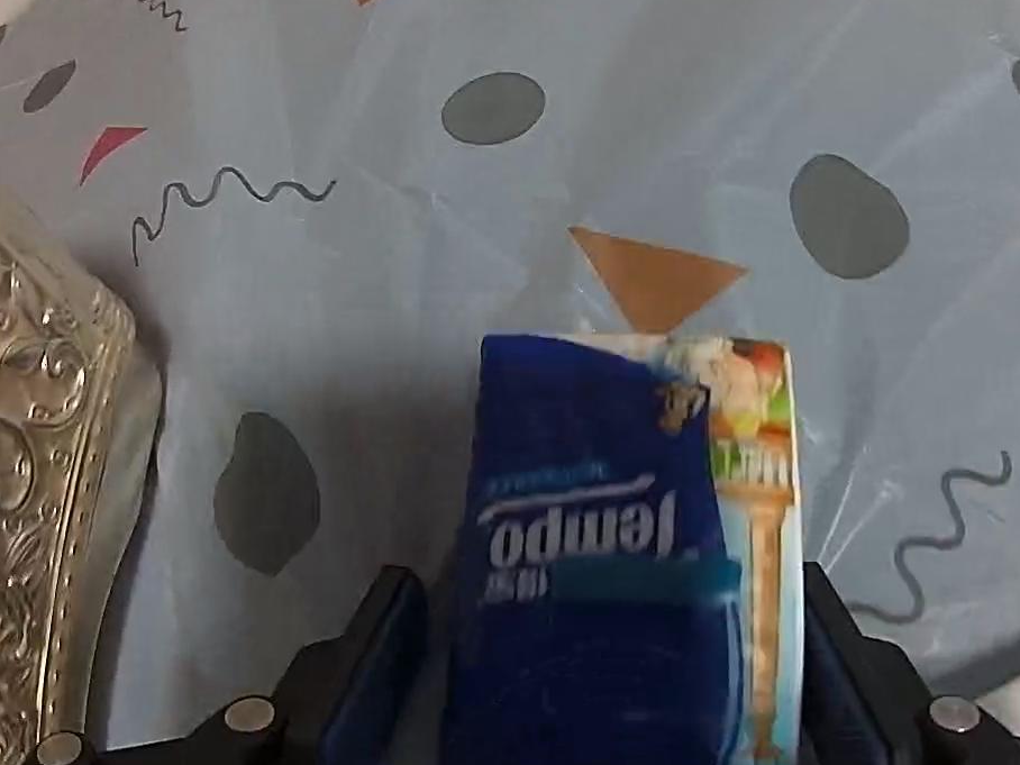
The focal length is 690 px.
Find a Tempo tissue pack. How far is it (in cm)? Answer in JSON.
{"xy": [628, 565], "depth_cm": 9.4}
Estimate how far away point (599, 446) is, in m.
0.10
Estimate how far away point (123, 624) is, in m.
0.12
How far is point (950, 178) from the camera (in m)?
0.15
